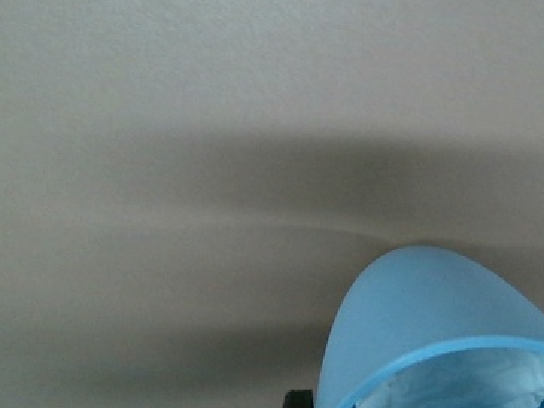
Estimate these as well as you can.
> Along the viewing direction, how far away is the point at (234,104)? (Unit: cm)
approximately 22.6 centimetres
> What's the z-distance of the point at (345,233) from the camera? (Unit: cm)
approximately 23.6 centimetres
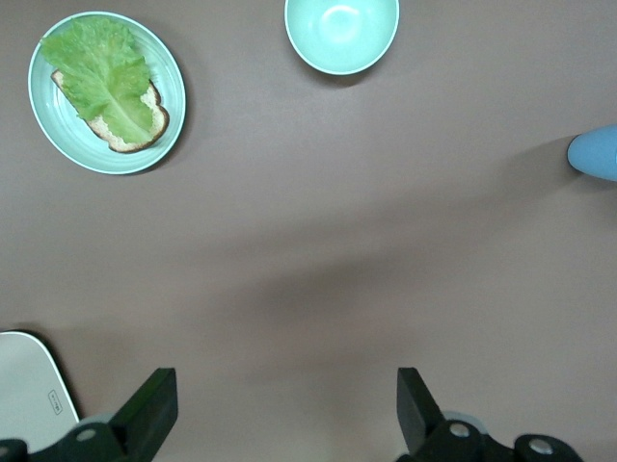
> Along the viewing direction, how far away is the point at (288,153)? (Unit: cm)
approximately 52.4 centimetres
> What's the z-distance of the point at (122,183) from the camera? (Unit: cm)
approximately 53.0 centimetres
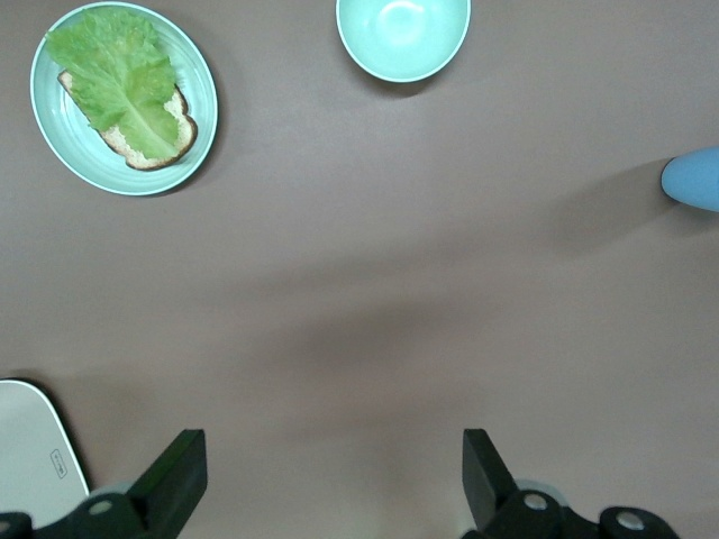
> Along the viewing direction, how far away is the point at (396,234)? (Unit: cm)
approximately 53.9 centimetres
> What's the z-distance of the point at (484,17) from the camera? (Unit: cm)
approximately 48.5 centimetres
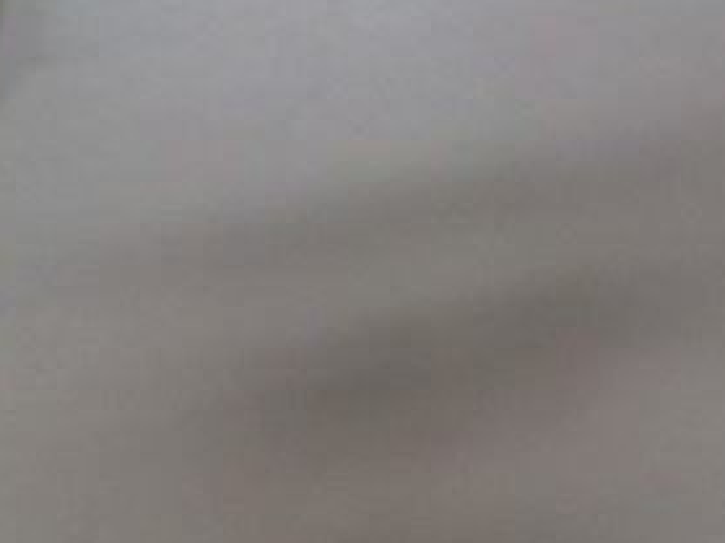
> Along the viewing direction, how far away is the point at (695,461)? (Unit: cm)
approximately 55.0 centimetres
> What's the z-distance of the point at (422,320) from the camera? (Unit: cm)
approximately 53.6 centimetres
